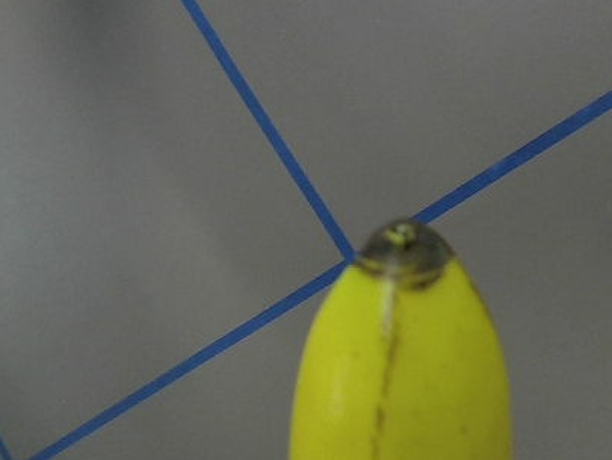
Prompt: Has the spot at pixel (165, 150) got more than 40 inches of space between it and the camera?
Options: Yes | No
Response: No

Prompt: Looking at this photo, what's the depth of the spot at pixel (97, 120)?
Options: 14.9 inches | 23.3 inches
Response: 23.3 inches

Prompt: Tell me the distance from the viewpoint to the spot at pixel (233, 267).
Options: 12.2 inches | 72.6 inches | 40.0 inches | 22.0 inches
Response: 22.0 inches

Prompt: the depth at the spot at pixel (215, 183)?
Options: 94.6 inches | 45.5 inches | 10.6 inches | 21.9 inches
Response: 21.9 inches

